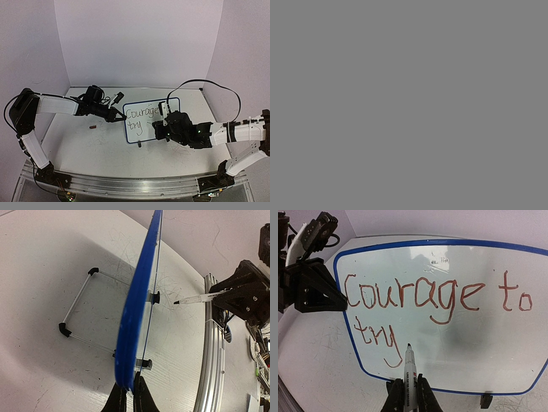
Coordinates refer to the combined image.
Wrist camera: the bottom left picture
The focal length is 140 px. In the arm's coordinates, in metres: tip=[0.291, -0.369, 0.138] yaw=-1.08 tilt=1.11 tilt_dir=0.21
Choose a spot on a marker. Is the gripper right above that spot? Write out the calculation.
Marker: pixel (196, 298)
Where the gripper would land: (89, 385)
Gap right in the image ≈ 0.083 m
Gap up in the image ≈ 0.094 m
Image right, in the arm's axes = (cos(yaw), sin(yaw)) = (cos(-1.08), sin(-1.08)) = (0.471, -0.882)
Image up, in the arm's axes = (-sin(yaw), cos(yaw)) = (0.882, 0.471)
Move = gap right × image right + gap up × image up = 0.083 × (0.471, -0.882) + 0.094 × (0.882, 0.471) = (0.122, -0.029) m
Target = tip + move = (0.291, -0.369) + (0.122, -0.029) = (0.413, -0.398) m
Length of the move = √(0.122² + (-0.029)²) = 0.125 m
Lined up (within 0.02 m)? 0.125 ≥ 0.02, so no
